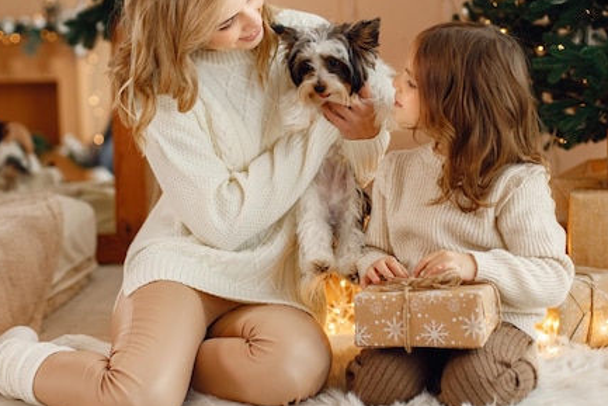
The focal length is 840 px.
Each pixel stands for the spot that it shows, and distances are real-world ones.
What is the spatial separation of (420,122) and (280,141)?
1.21 feet

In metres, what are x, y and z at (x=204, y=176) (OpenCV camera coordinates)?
(-0.23, -0.06, 1.97)

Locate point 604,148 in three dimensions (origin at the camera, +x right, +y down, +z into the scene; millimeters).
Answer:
(1348, -245, 3694)

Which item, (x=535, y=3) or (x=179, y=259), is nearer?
(x=179, y=259)

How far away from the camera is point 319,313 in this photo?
6.99 feet

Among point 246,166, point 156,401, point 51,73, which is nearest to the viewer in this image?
point 156,401

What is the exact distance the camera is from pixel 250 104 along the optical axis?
2095 mm

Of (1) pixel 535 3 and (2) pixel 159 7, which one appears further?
(1) pixel 535 3

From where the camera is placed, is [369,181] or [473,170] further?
[369,181]

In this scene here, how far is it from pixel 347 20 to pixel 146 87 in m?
1.87

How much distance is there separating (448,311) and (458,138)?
402mm

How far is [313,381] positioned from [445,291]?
407mm

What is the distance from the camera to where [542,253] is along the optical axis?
1.81 meters

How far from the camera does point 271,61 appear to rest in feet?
6.94

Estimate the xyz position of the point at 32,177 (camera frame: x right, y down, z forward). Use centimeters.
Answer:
(-135, -13, 423)

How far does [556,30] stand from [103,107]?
3.85 metres

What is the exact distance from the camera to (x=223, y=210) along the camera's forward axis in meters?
1.98

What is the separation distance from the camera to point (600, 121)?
2626 millimetres

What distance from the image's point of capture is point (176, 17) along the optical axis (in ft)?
6.37

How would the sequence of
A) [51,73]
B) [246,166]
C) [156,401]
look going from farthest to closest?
[51,73], [246,166], [156,401]

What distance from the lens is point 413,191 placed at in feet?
6.45

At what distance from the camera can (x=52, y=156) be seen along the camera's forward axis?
555cm

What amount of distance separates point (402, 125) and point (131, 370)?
803 mm
